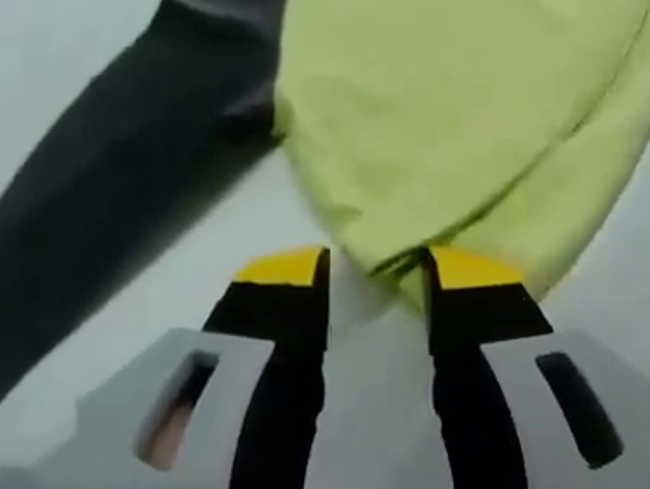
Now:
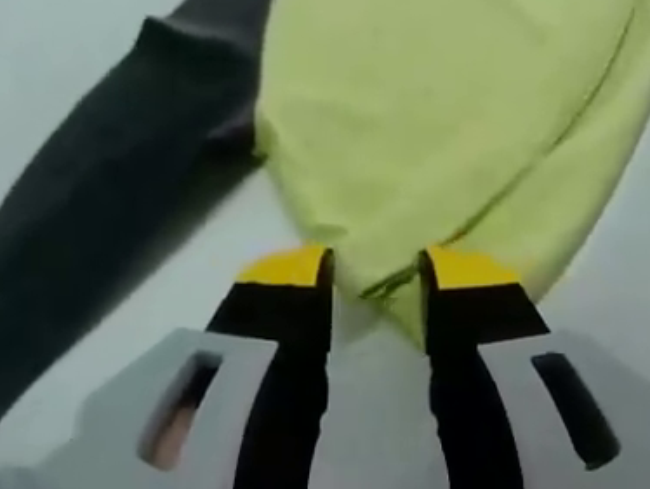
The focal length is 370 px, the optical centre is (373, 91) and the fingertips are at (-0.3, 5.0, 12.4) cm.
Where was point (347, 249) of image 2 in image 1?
[359, 231]
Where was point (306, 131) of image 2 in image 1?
[326, 109]
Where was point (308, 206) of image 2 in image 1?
[324, 186]
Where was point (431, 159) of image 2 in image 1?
[448, 142]
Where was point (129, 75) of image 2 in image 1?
[143, 54]
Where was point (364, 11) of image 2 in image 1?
out of view
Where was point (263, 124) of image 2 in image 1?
[282, 102]
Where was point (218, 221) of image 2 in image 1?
[232, 200]
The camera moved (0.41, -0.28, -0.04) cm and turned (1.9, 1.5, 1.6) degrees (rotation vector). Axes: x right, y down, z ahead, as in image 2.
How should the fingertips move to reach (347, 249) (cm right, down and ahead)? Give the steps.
In image 1: (359, 231)
Lens distortion: too large to triangulate
Depth ≈ 13.2 cm
Right of the camera ≈ -1.0 cm
Down from the camera ≈ 6.0 cm
Offset = (right, down, depth) − fingertips = (-1.0, 6.0, 13.2) − (-0.3, 5.0, 12.4) = (-0.7, 1.0, 0.8) cm
Would the fingertips close on that exact spot? maybe
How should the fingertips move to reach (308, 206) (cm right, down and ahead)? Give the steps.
In image 1: (324, 186)
Lens distortion: small
Without the rotation = (324, 186) rotated by (-1.9, -1.5, -1.6) degrees = (316, 201)
Shift in x = 316 − 308 = 8 px, too small to triangulate
Depth ≈ 14.5 cm
Right of the camera ≈ -2.6 cm
Down from the camera ≈ 4.7 cm
Offset = (right, down, depth) − fingertips = (-2.6, 4.7, 14.5) − (-0.3, 5.0, 12.4) = (-2.3, -0.3, 2.1) cm
Would the fingertips close on that exact spot? no
